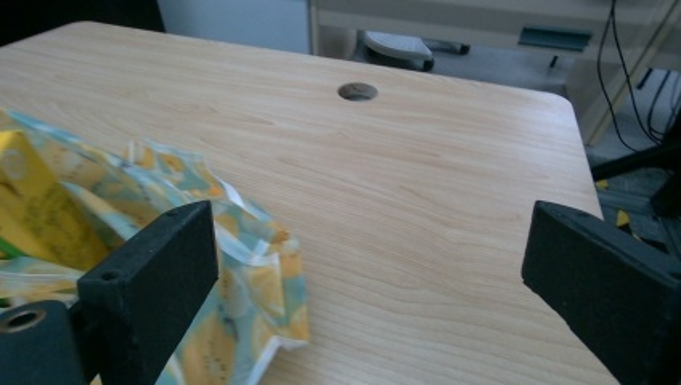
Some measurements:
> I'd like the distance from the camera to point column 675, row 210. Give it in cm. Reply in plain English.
That's 106.7 centimeters.
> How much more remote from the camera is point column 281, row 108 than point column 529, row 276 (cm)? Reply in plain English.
Roughly 30.5 centimeters.
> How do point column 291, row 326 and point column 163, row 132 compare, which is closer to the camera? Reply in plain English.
Looks like point column 291, row 326.
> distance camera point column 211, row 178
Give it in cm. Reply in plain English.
It's roughly 28.5 centimeters from the lens.
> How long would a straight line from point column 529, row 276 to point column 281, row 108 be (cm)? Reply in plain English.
Roughly 34.7 centimeters.
